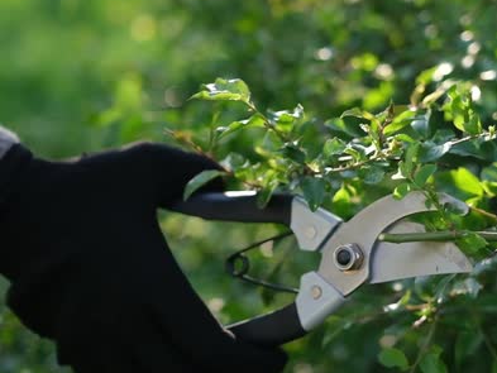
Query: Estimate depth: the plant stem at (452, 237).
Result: Approx. 84 cm.
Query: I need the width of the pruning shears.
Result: Approx. 5 cm.
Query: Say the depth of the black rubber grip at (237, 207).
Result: Approx. 92 cm.
